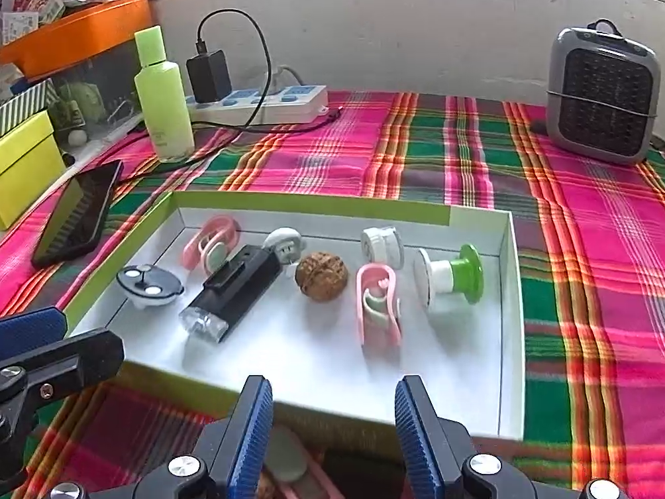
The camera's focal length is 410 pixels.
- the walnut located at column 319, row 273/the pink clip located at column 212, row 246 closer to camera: walnut
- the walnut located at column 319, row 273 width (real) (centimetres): 2.9
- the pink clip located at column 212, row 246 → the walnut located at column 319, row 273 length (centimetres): 8.4
